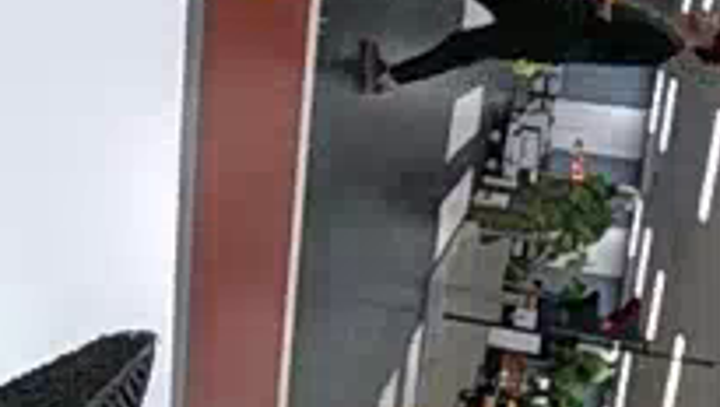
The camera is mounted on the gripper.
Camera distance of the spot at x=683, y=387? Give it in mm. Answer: 7770mm
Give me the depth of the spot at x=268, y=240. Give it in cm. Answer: 307.5cm
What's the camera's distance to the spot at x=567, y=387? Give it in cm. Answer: 1210.3cm
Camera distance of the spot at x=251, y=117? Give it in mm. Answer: 2723mm
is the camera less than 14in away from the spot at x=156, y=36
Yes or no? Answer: No
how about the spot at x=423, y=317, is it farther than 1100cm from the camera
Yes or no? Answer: No
